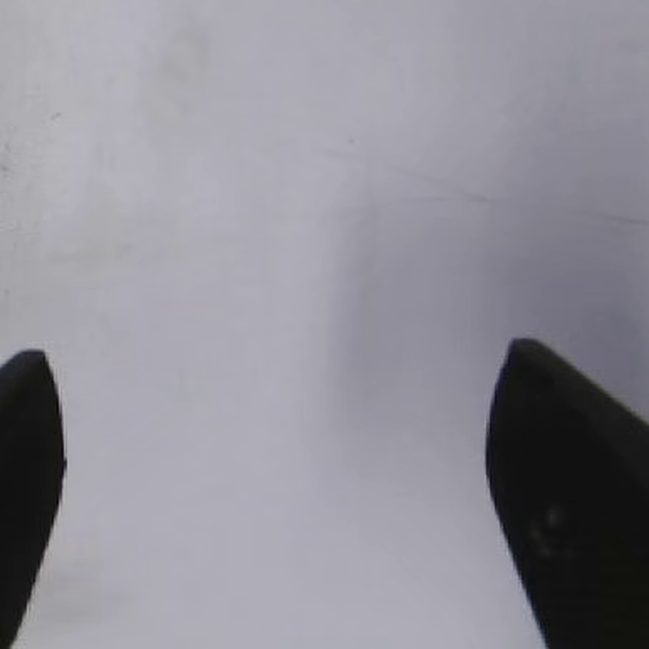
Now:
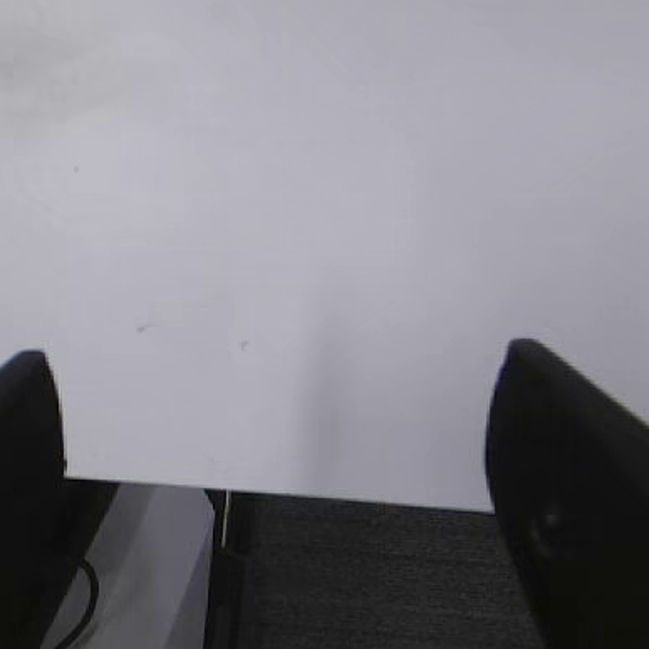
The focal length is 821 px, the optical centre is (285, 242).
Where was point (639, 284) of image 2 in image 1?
out of view
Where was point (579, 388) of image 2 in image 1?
on the gripper
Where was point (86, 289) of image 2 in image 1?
out of view
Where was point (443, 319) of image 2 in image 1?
out of view
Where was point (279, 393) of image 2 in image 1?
out of view
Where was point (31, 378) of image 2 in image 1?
on the gripper
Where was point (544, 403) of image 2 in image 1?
on the gripper
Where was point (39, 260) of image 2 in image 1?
out of view
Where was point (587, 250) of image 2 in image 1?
out of view
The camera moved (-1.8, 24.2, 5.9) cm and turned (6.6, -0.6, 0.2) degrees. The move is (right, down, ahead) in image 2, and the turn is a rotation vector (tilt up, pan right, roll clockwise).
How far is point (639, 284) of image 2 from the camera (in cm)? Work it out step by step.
Match in image 1: out of view, so can't triangulate
Depth by eye ≈ 26.2 cm
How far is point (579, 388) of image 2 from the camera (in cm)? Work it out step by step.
Match in image 1: it moves with the camera, so can't triangulate
Depth by eye ≈ 10.3 cm
